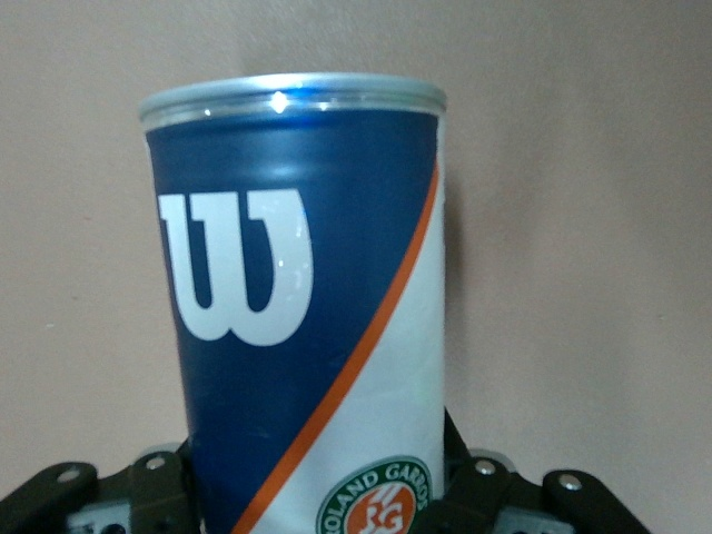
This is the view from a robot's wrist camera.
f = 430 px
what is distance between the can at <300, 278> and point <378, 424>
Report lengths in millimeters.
approximately 37 millimeters
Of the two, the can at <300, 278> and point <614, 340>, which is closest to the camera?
the can at <300, 278>
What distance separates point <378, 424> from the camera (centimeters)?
approximately 9.3 centimeters
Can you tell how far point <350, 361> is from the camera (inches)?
approximately 3.5 inches
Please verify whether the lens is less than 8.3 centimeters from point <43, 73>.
no
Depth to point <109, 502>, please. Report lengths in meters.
approximately 0.102 meters
